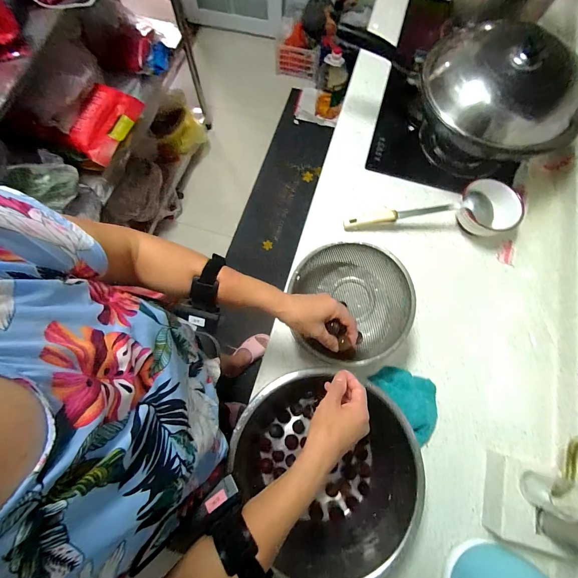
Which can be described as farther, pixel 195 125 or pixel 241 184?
pixel 241 184

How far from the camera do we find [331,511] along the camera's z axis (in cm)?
51.7

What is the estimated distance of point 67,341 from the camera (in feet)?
0.817

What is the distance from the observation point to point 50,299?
25.5 cm

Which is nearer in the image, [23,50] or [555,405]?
[555,405]

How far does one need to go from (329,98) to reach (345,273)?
1.638m

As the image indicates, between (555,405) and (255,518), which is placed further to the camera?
(555,405)

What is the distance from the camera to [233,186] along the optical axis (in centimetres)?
182.3

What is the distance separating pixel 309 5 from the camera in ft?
6.228

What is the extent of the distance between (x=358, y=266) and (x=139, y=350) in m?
0.405

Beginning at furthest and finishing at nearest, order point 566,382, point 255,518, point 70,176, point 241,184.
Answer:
point 241,184
point 70,176
point 566,382
point 255,518

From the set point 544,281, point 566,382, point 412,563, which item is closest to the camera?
point 412,563

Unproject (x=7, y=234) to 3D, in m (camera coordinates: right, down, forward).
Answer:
(-0.223, -0.043, 0.241)

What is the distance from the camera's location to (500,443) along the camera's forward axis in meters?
0.575

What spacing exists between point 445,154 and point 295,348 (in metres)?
0.632

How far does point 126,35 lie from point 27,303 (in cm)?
136.0

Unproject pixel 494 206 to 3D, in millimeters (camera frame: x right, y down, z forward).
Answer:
(449, -180, 664)

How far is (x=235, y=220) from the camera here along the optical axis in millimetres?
1854

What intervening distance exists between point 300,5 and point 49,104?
1801 millimetres

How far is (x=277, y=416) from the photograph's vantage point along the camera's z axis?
55.7 centimetres

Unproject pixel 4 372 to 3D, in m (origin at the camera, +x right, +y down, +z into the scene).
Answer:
(-0.186, 0.054, 0.198)

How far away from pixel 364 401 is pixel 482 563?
370 mm

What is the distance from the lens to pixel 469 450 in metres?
0.563
